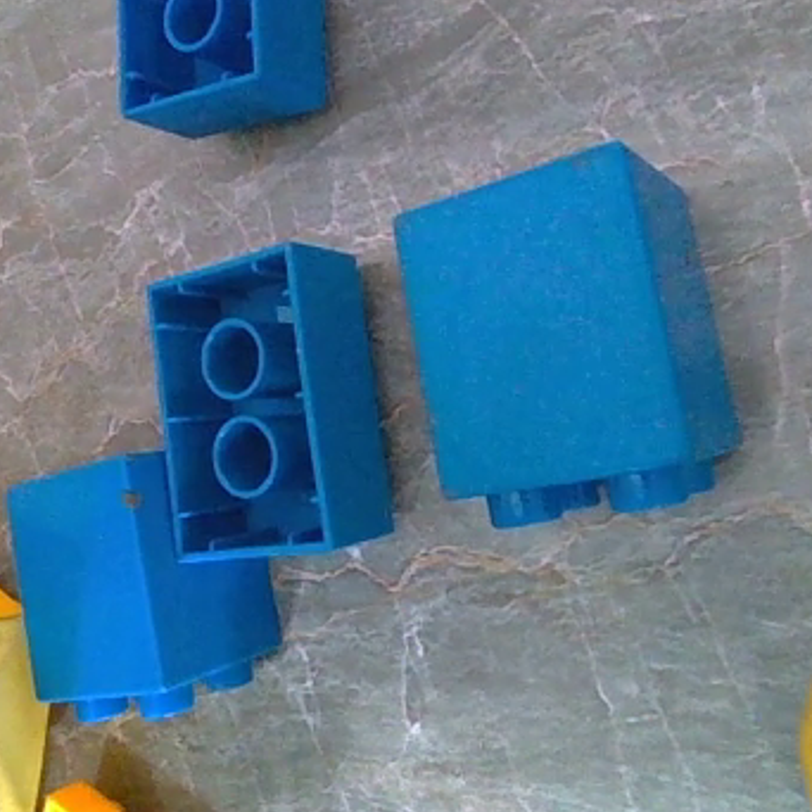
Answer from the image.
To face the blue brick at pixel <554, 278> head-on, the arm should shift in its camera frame up.
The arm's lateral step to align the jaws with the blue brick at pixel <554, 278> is 26 mm to the right.
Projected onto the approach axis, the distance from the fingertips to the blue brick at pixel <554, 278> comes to 36 mm.
